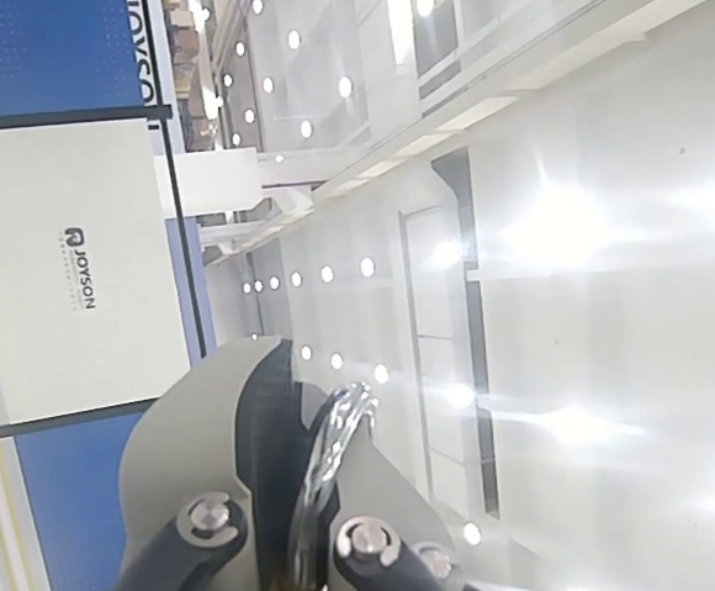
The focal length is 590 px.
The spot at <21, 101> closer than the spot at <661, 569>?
yes
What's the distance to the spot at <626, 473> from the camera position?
4.38m
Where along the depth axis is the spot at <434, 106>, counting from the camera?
5.63m
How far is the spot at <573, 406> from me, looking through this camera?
4.76m
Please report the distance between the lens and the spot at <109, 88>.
2.89m
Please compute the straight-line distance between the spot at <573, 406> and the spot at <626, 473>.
0.64m
